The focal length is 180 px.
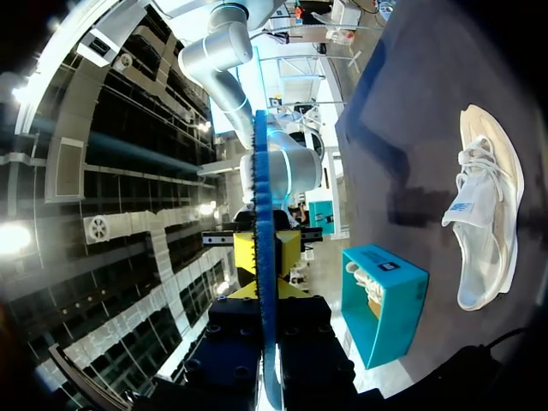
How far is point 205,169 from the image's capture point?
23.465ft

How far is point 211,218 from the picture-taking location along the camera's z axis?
27.641 feet

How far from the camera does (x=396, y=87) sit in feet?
1.017

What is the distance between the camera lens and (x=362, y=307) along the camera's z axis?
0.642 m

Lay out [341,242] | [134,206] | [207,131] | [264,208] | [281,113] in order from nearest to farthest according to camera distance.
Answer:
[264,208], [281,113], [341,242], [134,206], [207,131]

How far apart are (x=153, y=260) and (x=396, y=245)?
647.7 cm

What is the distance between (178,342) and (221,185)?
23.613 feet

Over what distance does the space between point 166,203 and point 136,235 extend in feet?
5.737

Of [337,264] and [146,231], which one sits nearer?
[337,264]

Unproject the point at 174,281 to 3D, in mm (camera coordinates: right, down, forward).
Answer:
(-3486, 2543, 5411)

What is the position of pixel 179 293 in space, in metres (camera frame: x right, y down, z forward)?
(-3.433, 3.087, 5.556)

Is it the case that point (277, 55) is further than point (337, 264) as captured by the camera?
No

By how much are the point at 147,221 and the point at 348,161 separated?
6.033m

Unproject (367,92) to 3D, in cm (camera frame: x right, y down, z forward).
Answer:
(33.4, -41.0, 47.2)

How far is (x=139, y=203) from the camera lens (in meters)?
4.582

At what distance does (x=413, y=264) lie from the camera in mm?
369

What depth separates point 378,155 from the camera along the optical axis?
522 mm

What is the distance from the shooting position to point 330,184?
4.704ft

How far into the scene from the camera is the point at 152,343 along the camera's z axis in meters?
3.683

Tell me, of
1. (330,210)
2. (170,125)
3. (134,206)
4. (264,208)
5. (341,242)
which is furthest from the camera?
(170,125)

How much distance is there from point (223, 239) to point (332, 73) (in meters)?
3.333

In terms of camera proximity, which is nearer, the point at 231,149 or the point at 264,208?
the point at 264,208

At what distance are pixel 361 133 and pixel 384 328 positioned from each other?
678 millimetres
